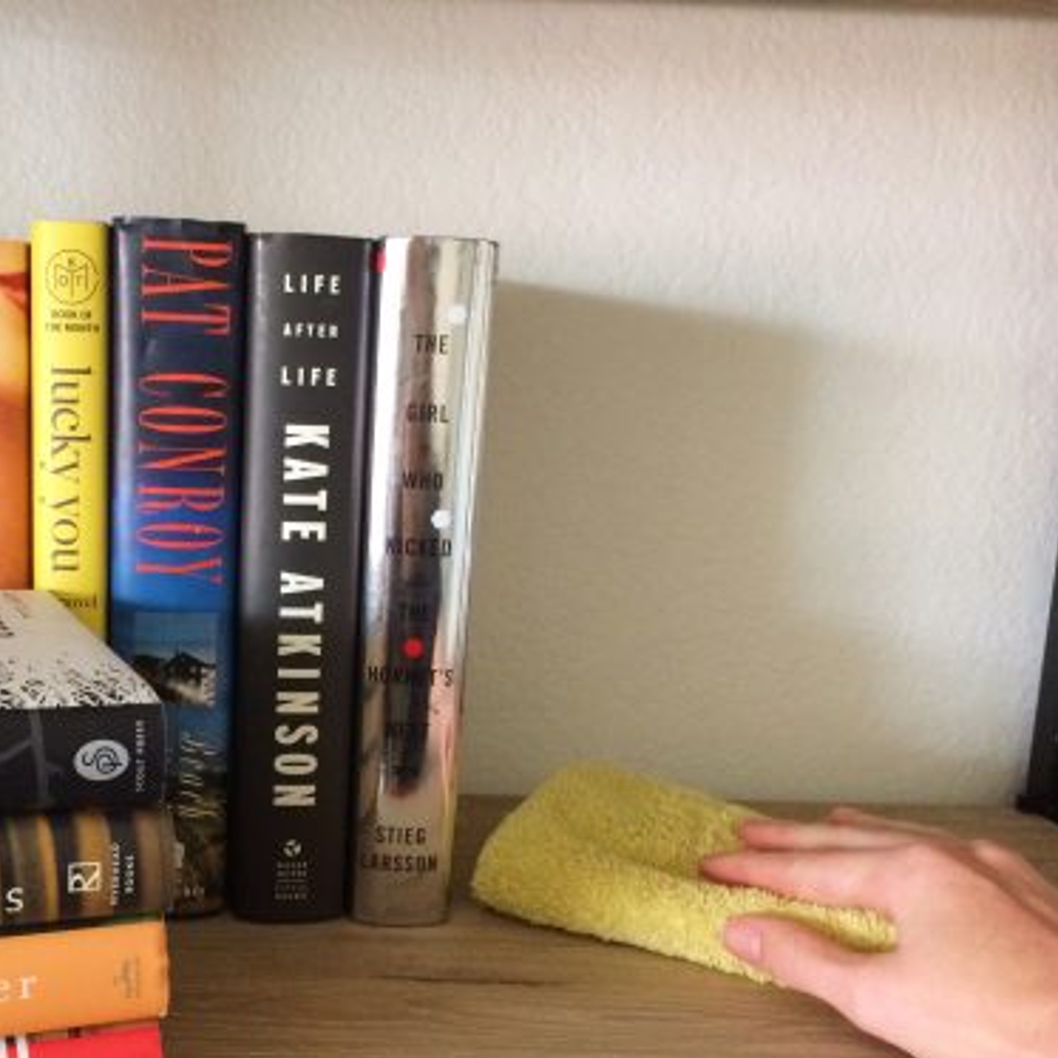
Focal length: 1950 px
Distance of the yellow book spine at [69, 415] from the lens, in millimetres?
677 millimetres
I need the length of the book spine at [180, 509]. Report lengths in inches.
9.5 inches
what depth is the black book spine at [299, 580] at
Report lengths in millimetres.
684 millimetres
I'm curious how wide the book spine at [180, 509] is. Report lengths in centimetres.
4.2 centimetres
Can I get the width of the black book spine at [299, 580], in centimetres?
4.0 centimetres
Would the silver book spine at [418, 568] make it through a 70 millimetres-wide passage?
Yes
